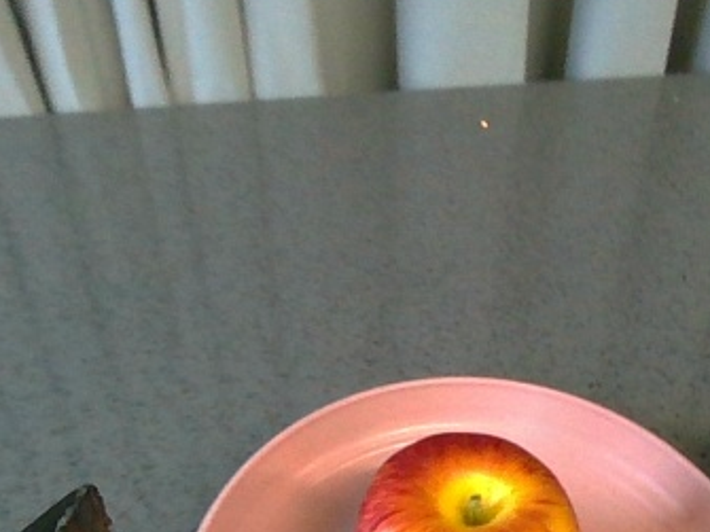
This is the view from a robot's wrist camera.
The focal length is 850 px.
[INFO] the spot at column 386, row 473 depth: 26 cm.
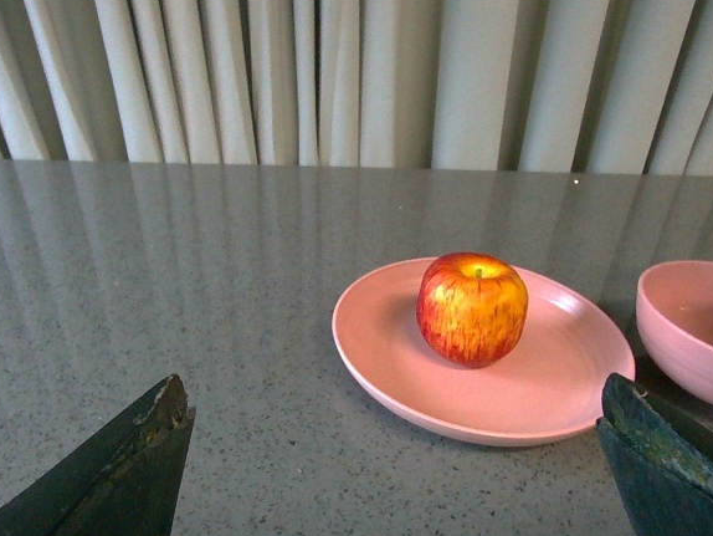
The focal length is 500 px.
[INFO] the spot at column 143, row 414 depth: 8 cm.
